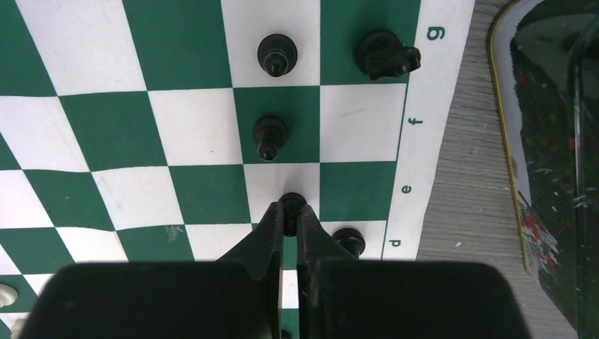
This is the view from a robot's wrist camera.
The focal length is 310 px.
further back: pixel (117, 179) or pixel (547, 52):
pixel (117, 179)
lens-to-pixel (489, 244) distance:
18 cm
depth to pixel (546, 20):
10 cm
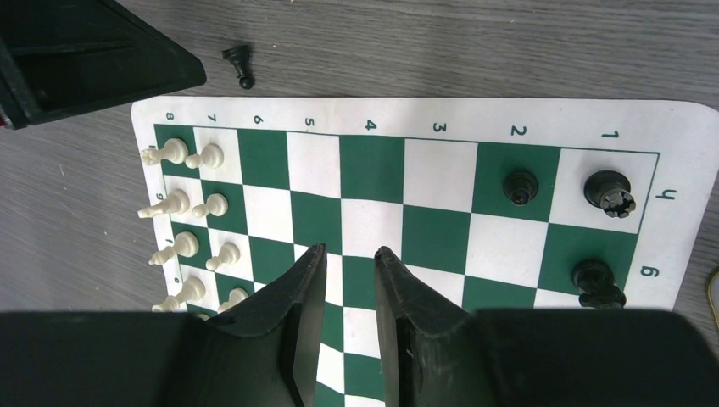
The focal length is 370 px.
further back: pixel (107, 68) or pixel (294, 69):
pixel (294, 69)
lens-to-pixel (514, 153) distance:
18 cm
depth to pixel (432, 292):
9 cm
